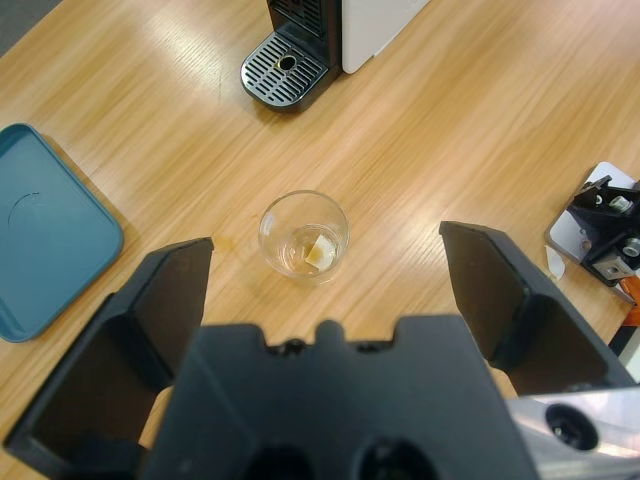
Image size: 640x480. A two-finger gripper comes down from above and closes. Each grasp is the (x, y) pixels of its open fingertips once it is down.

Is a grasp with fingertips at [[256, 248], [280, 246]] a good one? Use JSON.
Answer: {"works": true}

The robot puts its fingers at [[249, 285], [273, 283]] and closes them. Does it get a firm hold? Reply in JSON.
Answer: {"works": false, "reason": "misses"}

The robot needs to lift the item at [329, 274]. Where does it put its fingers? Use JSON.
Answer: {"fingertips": [[312, 235], [321, 180]]}

